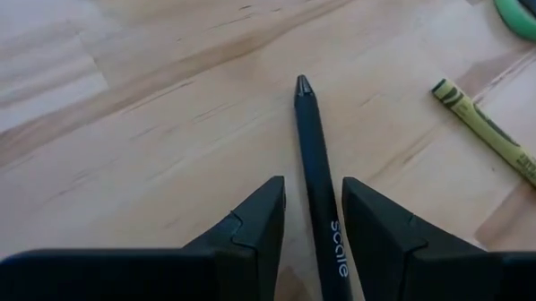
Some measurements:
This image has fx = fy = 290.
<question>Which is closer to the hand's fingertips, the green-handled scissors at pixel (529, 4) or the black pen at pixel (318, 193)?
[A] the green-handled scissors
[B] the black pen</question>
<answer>[B]</answer>
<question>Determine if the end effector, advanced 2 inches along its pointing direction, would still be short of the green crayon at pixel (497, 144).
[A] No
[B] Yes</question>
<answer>[A]</answer>
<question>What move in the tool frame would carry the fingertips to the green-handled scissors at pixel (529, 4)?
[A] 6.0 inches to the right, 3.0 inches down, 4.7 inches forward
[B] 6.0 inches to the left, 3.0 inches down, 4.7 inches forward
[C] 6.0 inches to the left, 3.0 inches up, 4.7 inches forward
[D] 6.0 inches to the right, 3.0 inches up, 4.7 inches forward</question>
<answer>[D]</answer>
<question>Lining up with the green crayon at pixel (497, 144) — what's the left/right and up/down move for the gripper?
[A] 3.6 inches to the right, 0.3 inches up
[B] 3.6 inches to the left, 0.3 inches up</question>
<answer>[A]</answer>
